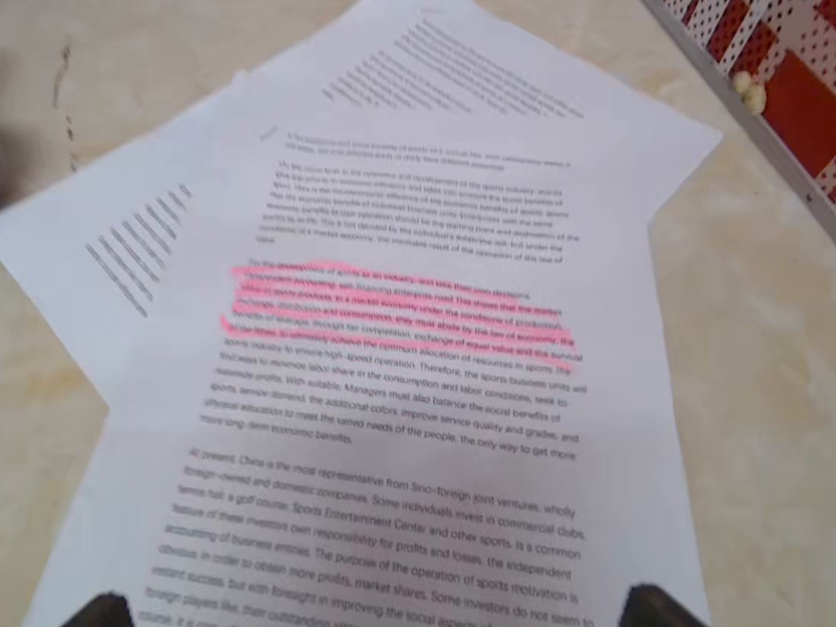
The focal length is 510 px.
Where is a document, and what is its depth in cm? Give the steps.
Pixel: (377, 509)
Opposite edges: (93, 458), (680, 458)
Apparent span = 680 - 93 = 587 px
True span ≈ 22.5 cm
Depth = focal length * true span / apparent span = 510 * 22.5 / 587 = 19.5 cm
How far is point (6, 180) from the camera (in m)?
0.27
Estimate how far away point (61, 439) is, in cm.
20.0
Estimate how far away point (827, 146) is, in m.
0.30
